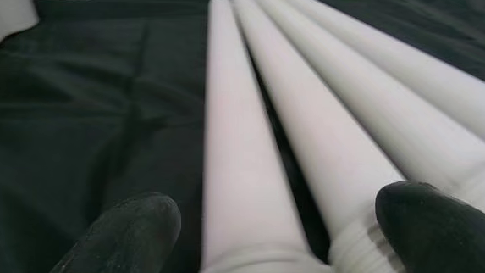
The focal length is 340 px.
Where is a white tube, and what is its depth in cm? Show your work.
Location: (345, 168)
Edges: (309, 186), (385, 157)
Size in the image = √((385 − 309)² + (186 − 157)²) = 81 px
True size ≈ 3.2 cm
Depth = focal length × true size ÷ size in the image = 340 × 3.2 ÷ 81 = 13.4 cm
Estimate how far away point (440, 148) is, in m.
0.130
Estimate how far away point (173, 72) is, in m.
0.310
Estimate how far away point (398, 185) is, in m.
0.093
